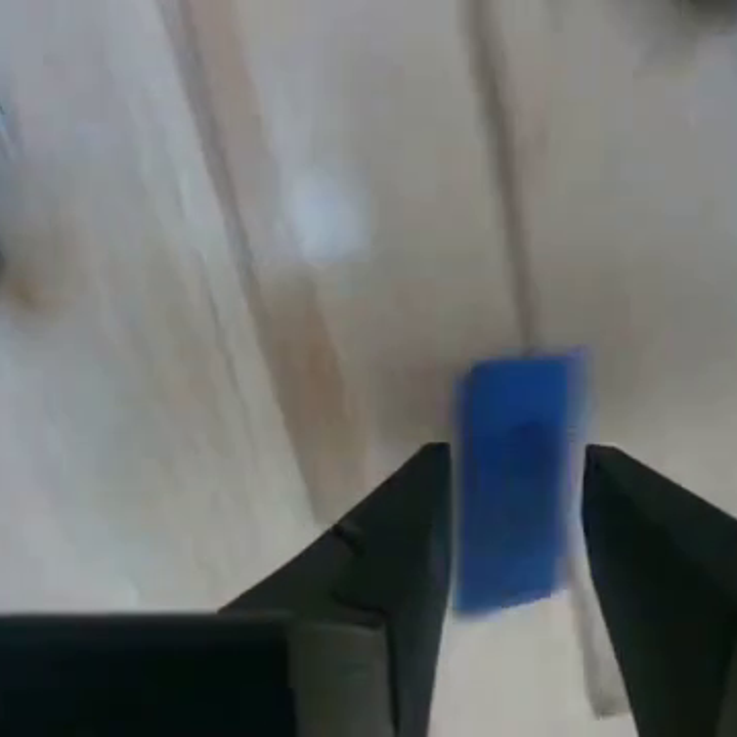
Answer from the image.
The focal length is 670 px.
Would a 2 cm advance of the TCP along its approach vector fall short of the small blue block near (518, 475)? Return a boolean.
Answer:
False
